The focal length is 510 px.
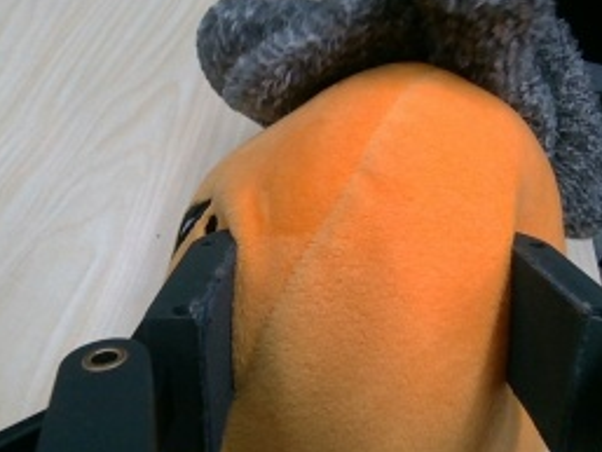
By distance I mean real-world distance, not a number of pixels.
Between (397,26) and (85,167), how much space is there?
19.0 cm

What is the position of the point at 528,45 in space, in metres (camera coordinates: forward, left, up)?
(0.130, -0.059, 0.047)

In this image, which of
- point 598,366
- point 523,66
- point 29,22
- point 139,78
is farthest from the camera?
point 29,22

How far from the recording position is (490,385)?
0.275 feet

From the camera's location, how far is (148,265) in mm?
227

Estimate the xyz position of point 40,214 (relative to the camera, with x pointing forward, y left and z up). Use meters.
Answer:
(0.243, 0.122, 0.005)

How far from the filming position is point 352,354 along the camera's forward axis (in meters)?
0.079

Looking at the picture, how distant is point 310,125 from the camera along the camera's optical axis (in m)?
0.095

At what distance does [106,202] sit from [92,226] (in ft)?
0.048

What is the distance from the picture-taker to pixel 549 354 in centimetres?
7.4

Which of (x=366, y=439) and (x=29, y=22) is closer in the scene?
(x=366, y=439)

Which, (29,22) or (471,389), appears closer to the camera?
(471,389)

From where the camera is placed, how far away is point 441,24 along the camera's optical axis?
12.3 centimetres

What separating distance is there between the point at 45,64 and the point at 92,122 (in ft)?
0.217

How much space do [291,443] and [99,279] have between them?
0.545 ft

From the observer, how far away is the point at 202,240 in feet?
0.304

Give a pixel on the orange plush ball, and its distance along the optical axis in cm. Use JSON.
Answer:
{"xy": [387, 303], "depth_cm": 8.0}

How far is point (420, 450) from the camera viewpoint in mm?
78
